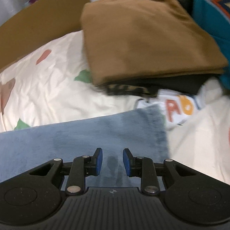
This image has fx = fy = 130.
I need to know: is the folded brown garment seen at (147,40) over 400mm from the camera? Return JSON.
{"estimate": false}

For this image, is pixel (17,144) less than 370mm away from the camera? Return JSON.
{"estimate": true}

Camera-to-pixel (211,43) range (millimeters)? No need to be exact. Return JSON.
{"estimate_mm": 180}

Depth check: which is nearer the camera, pixel (54,44) or pixel (105,16)? Return JSON.
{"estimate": "pixel (105,16)"}

